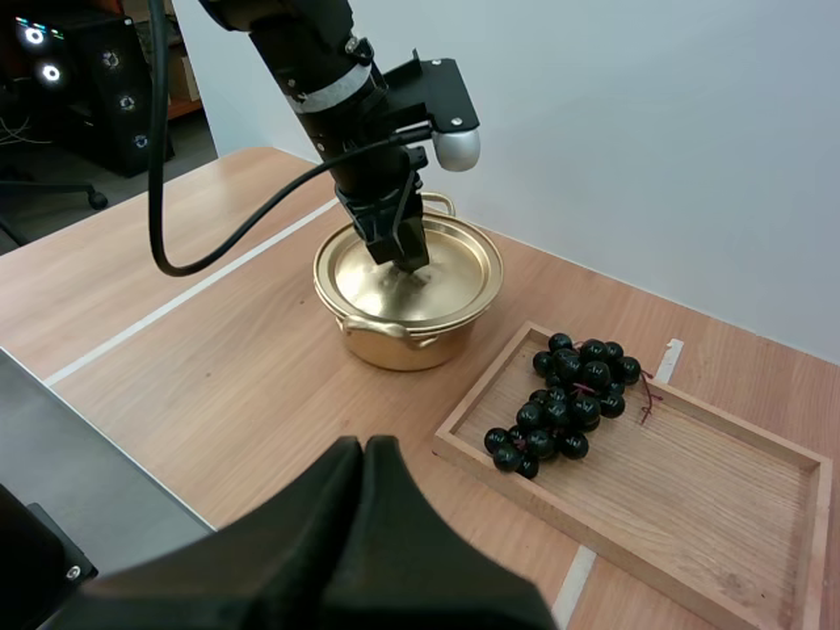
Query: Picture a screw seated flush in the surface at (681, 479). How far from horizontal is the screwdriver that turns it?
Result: approx. 89 deg
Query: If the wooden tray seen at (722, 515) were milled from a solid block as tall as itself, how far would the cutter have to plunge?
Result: approx. 1.6 centimeters
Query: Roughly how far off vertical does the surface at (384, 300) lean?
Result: approx. 80 deg
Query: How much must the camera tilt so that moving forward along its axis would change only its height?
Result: approx. 47 deg
